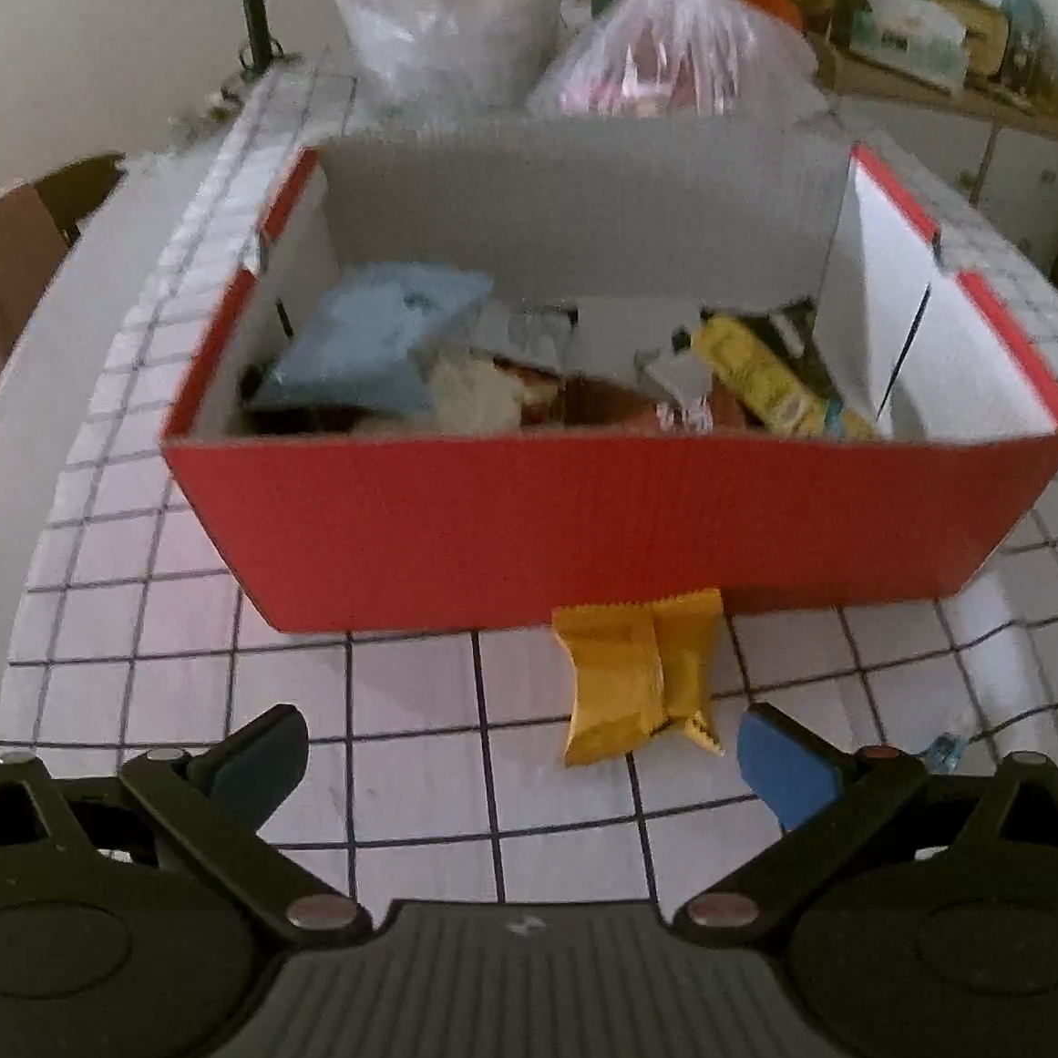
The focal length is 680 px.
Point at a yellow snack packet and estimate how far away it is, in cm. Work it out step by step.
Location: (642, 676)
Edge pixels: (635, 604), (648, 740)
Size in the image = √((648 − 635)² + (740 − 604)²) = 137 px
True size ≈ 4.6 cm
Distance = focal length × true size / size in the image = 680 × 4.6 / 137 = 22.8 cm
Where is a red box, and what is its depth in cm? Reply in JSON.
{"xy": [602, 525], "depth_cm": 18.6}
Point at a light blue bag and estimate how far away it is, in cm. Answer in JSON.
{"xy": [374, 342], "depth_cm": 20.0}
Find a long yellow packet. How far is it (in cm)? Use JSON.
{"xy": [767, 373], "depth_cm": 23.6}
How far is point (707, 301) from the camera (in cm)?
35.4
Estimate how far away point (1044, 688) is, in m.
0.217
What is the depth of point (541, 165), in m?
0.294
